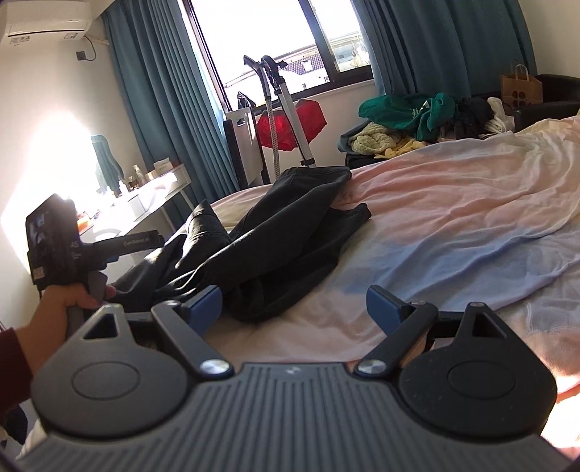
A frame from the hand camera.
Query: At what distance from the camera does the spot at x=103, y=167 appear in meters? Just the number.
Result: 1.52
Query: How do the spot at x=427, y=138 and the spot at x=127, y=95 compare, which is closer to the camera?
Result: spot at x=427, y=138
Query: Let me know the depth of the spot at x=348, y=302. Report lengths in meters. Just the number.
Result: 0.33
